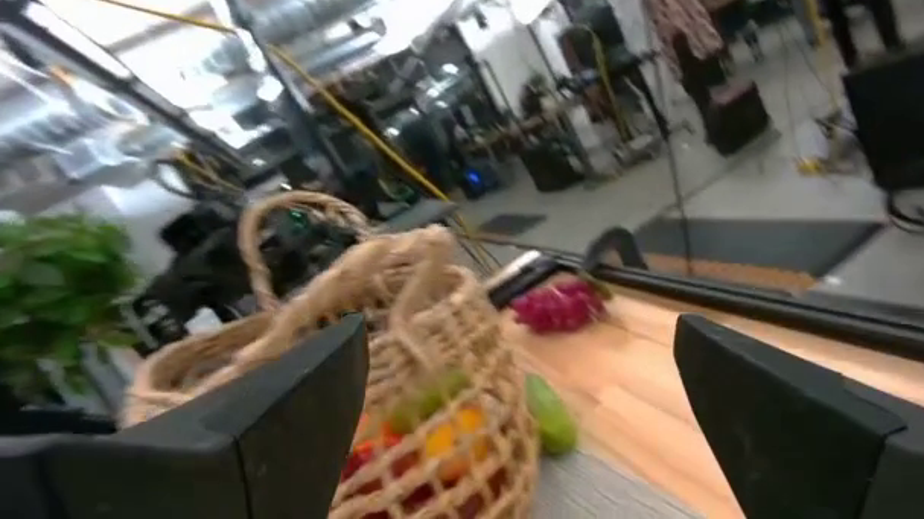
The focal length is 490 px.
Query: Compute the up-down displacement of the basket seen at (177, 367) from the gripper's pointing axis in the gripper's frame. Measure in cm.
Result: down by 17.7
